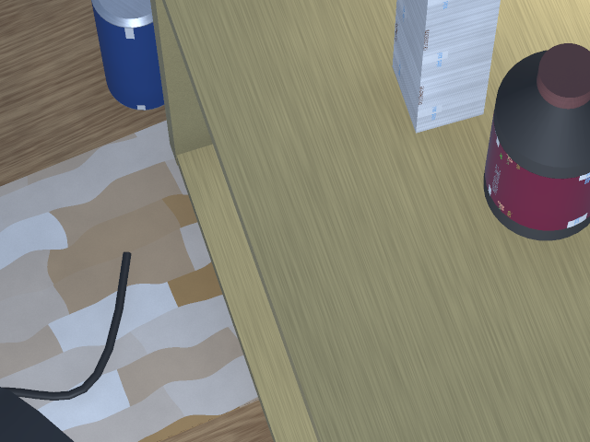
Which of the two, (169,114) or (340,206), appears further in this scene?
(169,114)

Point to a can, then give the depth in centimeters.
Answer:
[129, 52], 159.7 centimeters

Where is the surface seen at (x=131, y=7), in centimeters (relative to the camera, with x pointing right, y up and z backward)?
(-10.5, 13.6, -156.5)

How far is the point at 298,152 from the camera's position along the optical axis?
135.1 cm

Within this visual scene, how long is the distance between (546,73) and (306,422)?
17.29 inches

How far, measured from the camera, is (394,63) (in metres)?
1.360

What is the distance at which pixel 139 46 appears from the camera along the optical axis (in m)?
1.590

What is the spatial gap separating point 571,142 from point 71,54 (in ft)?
1.843

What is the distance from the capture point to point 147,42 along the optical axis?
158.8 centimetres

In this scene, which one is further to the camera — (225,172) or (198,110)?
(198,110)

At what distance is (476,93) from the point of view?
1328mm

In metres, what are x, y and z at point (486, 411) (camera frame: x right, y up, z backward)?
(0.101, -0.101, -1.293)

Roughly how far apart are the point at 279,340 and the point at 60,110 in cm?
23.2

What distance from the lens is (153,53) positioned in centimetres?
160.6

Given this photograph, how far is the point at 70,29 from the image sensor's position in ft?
5.609

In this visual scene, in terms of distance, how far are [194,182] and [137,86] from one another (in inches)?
2.97

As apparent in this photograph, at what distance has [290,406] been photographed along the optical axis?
1584 mm

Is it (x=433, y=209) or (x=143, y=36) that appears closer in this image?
(x=433, y=209)
